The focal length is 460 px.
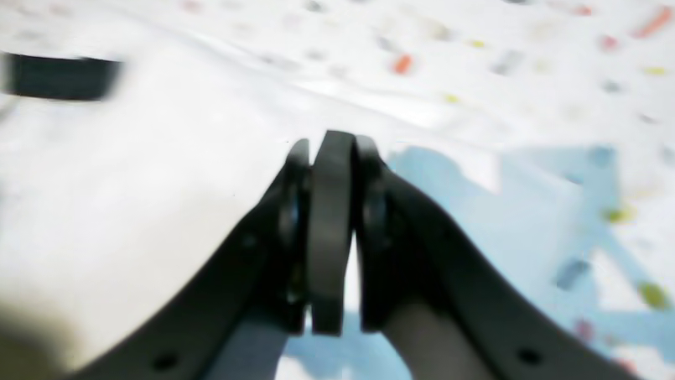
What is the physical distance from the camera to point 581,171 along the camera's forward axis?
7.84 inches

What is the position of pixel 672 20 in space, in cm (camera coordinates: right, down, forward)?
(15.2, -7.7, 20.3)

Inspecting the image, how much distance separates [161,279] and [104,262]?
0.113 ft

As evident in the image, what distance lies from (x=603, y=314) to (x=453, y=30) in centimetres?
14.3

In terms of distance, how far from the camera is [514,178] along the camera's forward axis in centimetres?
20.4

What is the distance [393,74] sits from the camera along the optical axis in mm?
222

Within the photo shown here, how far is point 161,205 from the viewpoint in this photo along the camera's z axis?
0.231m

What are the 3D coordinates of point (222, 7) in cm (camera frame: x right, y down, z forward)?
(-6.2, -10.0, 24.8)

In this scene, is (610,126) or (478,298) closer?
(478,298)

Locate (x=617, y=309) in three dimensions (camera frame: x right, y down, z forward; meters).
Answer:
(0.114, 0.049, 0.187)

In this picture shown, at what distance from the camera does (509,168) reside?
0.204 meters

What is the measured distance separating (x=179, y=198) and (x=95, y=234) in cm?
4.8

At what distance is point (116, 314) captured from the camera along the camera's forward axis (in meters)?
0.224

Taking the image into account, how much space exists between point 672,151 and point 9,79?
1.130 feet

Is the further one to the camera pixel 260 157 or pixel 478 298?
pixel 260 157

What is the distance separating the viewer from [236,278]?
74 millimetres

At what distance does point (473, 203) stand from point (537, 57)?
0.249 feet

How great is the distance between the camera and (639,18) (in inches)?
8.13

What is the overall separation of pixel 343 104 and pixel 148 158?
10.5 cm

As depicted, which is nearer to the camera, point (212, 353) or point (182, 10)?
point (212, 353)

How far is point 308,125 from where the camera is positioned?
22.4 cm
